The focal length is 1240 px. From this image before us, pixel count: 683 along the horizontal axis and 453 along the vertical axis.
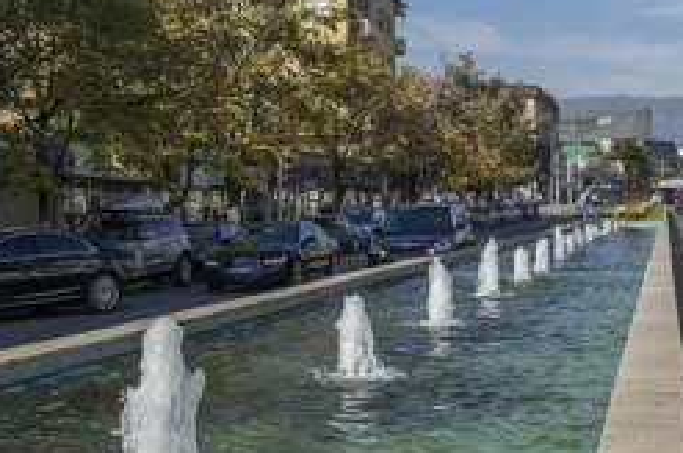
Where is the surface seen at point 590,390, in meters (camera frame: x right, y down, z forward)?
(2.20, 1.46, 10.95)

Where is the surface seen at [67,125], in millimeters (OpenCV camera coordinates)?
(-5787, -2172, 27142)

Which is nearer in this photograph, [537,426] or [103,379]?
[537,426]

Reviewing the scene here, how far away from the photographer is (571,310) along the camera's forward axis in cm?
1878

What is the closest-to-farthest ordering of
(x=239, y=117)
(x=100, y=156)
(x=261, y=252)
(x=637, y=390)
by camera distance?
1. (x=637, y=390)
2. (x=261, y=252)
3. (x=100, y=156)
4. (x=239, y=117)

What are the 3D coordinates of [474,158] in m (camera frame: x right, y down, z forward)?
(8.45, -4.31, 78.68)

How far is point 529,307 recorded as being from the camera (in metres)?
19.5

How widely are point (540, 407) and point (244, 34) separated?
93.0 feet

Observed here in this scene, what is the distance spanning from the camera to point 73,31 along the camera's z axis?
25.4 metres

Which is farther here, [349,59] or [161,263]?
[349,59]

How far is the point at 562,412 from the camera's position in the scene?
32.4ft

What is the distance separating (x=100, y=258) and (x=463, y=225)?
16597 mm

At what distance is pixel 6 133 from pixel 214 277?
16.8ft

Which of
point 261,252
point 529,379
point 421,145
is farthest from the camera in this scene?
point 421,145

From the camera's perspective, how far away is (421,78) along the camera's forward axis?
73.2m

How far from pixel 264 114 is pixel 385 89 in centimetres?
1610

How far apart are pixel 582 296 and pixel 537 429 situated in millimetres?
12400

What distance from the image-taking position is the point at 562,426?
9333 millimetres

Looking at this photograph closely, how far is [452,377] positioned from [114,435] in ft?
12.0

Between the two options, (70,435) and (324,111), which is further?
(324,111)

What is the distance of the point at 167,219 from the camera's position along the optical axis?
96.3 ft

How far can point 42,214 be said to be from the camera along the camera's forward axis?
30999mm

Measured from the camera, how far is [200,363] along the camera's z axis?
14.0 metres
